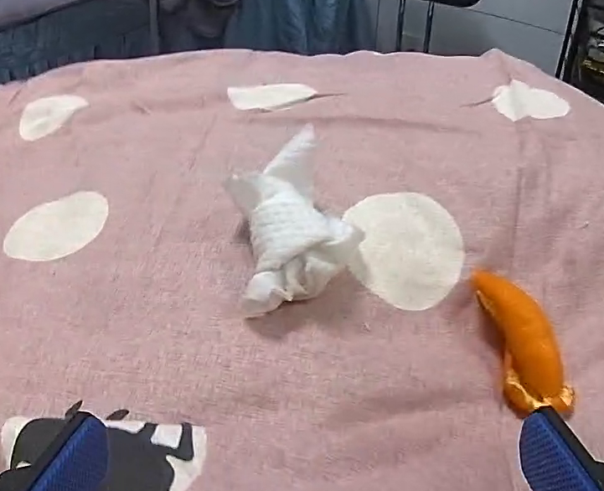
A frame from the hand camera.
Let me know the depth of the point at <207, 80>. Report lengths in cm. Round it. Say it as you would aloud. Forty-one centimetres.
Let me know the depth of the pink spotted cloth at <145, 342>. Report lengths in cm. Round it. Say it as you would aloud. Twenty-one centimetres.
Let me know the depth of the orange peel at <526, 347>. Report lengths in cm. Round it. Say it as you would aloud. Twenty-two centimetres.
